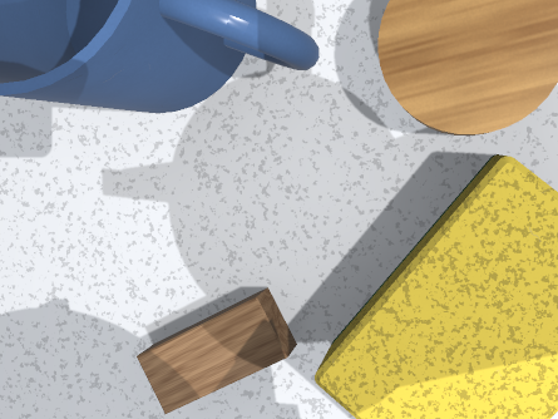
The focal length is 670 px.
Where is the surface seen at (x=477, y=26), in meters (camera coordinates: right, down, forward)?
(0.060, -0.055, 0.203)

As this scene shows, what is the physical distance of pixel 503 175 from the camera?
0.198m

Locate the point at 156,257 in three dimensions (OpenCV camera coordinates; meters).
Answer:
(-0.048, 0.019, 0.267)

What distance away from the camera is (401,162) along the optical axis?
0.242m

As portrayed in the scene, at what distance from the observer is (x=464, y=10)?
0.668ft

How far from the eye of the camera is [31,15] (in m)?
0.239

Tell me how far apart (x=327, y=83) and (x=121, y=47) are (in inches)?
3.80

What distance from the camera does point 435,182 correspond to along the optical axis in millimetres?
240

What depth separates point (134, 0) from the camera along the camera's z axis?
15.9cm

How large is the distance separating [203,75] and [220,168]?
0.041 meters

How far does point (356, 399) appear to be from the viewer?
0.214 meters

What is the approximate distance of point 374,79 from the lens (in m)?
0.241

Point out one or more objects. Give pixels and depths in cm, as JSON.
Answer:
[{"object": "block", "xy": [217, 351], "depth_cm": 24.6}, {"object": "sponge", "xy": [489, 323], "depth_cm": 20.3}, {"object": "cylinder", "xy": [473, 40], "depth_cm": 20.4}]

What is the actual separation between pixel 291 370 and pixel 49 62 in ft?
0.472
